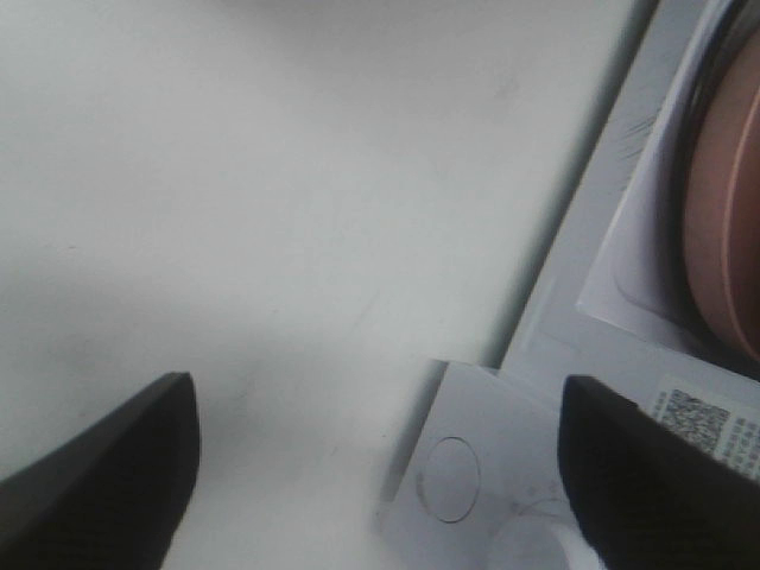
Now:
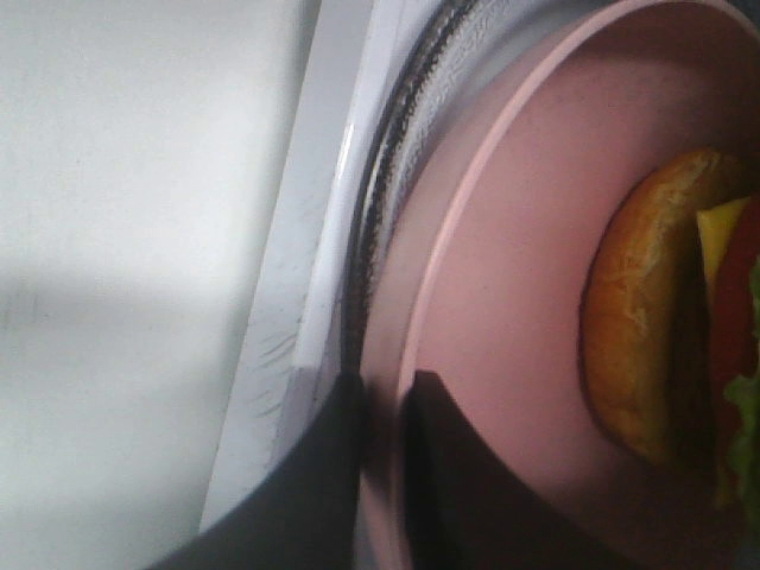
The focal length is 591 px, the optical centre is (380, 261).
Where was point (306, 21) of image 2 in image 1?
out of view
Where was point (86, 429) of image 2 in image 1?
[503, 145]
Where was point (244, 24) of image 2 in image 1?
out of view
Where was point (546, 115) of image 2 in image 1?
out of view
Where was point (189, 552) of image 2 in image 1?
on the gripper
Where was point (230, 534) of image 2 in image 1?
on the gripper
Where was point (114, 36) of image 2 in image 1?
out of view
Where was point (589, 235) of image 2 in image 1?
out of view
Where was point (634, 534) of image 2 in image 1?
out of view
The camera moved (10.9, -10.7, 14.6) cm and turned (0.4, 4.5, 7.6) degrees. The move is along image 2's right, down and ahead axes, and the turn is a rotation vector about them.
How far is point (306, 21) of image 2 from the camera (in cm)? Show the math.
In image 1: out of view, so can't triangulate
Estimated depth ≈ 17.9 cm
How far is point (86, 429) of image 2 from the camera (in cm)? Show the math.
In image 1: (503, 145)
Lens distortion: small
With the camera's turn undone = (503, 145) rotated by (-0.4, -4.5, -7.6) degrees = (439, 139)
Parallax in x = 439 − 86 = 353 px
Pixels from centre = 439 − 380 = 59 px
Depth = (focal length × move right − pixels from centre × move ahead) ÷ parallax = (591 × 10.9 − 59 × 14.6) ÷ 353 = (6441.9 − 861.4) ÷ 353 = 5580.5 ÷ 353 = 15.8 cm
